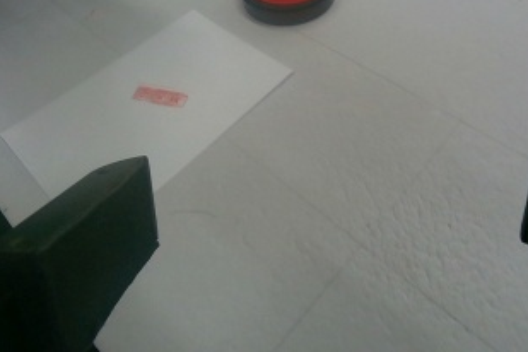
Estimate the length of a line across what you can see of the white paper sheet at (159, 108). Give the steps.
Real size ~ 14.6 cm
Edge pixels: (41, 185), (253, 49)
Size in the image = sqrt((253 - 41)**2 + (185 - 49)**2) = 252 px
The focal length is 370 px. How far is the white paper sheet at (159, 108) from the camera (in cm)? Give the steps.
Depth = focal length * real size / size in the image = 370 * 14.6 / 252 = 21.4 cm
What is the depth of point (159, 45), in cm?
25.5
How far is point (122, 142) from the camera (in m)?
0.213
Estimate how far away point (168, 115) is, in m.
0.221
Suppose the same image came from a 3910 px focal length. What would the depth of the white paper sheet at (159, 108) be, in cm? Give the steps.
Depth = focal length * real size / size in the image = 3910 * 14.6 / 252 = 226.5 cm
